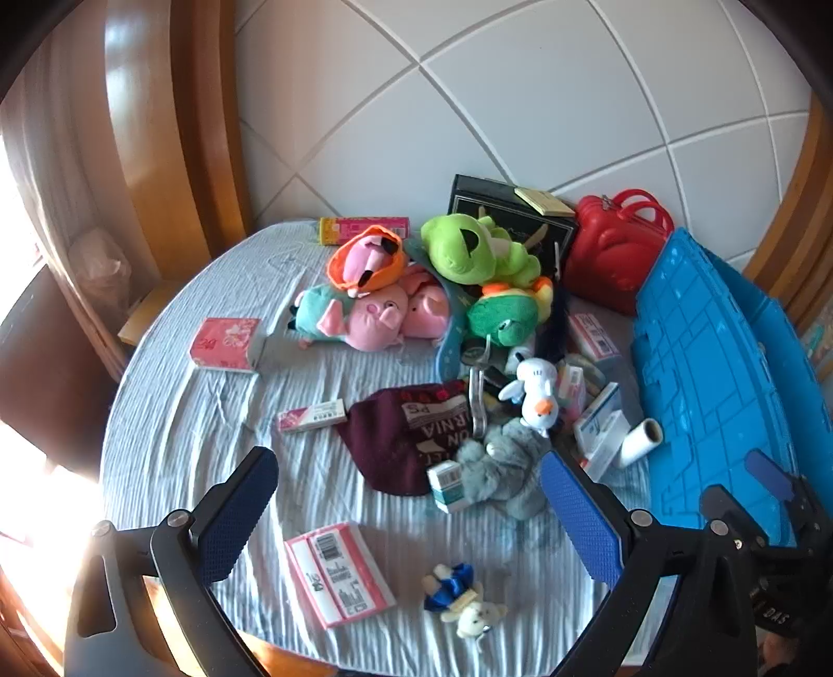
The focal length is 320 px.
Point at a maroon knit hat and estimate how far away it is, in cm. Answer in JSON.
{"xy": [397, 433], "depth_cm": 40.4}
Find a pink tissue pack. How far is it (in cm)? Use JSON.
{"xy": [337, 572], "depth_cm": 28.9}
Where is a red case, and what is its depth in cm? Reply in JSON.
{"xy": [617, 245], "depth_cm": 54.9}
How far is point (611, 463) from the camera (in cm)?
44.9
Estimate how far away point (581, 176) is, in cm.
59.8
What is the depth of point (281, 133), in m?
0.626
